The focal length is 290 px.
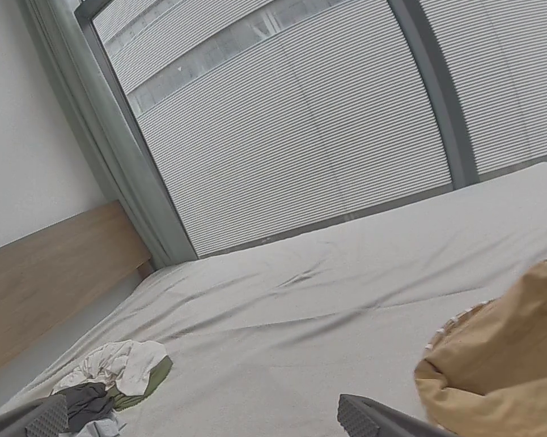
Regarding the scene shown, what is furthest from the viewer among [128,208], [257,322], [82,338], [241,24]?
[128,208]

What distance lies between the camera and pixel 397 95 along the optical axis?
1233mm

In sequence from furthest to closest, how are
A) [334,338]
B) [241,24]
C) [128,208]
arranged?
[128,208], [241,24], [334,338]

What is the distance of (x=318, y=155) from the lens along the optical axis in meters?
1.362

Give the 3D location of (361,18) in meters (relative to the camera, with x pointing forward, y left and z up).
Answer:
(1.165, -0.415, 0.854)

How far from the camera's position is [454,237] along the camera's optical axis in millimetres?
776

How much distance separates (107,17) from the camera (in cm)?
135.6

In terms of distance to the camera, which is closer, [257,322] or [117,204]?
[257,322]

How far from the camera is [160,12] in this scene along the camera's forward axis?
130.1 centimetres

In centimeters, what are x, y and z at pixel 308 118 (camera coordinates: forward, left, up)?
(133.2, -16.8, 45.2)

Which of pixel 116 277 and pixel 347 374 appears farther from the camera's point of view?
pixel 116 277

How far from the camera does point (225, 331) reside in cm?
71.7

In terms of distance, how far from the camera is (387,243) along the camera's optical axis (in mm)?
912

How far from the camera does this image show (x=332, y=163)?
4.461 feet

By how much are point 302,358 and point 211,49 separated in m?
1.386

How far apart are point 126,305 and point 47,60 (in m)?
1.457

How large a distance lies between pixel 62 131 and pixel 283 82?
1.198 meters

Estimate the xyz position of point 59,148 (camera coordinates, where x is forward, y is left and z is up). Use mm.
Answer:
(1287, 1114, 410)

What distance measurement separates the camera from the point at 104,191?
4.884 ft

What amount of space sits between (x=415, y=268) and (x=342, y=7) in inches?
44.25

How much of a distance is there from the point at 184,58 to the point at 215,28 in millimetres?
214

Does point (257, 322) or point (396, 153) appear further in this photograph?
point (396, 153)

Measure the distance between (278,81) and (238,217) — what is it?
2.246 ft
